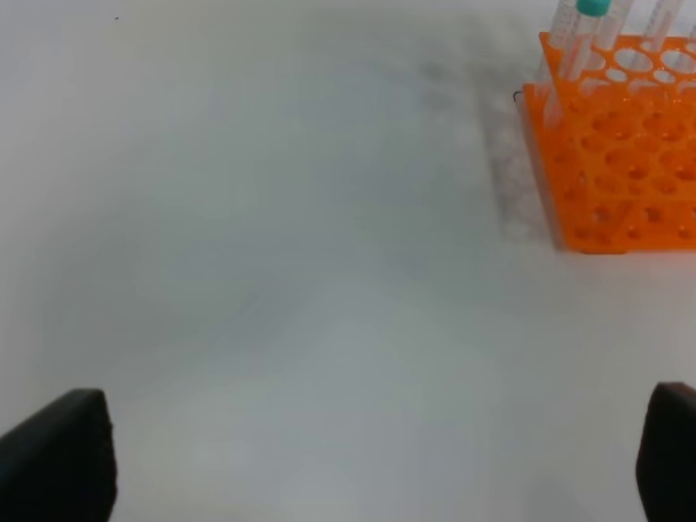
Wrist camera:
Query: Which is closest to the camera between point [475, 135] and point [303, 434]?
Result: That would be point [303, 434].
